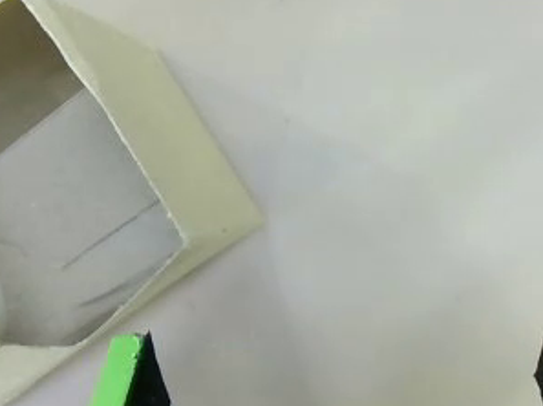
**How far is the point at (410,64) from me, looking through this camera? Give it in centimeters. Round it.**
About 23 cm.

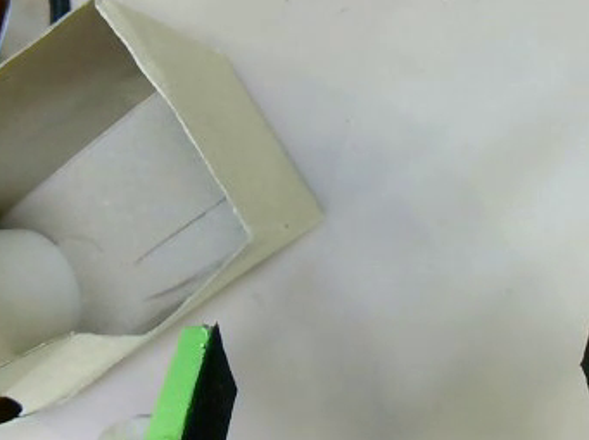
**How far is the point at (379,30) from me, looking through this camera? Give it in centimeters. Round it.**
About 24 cm.

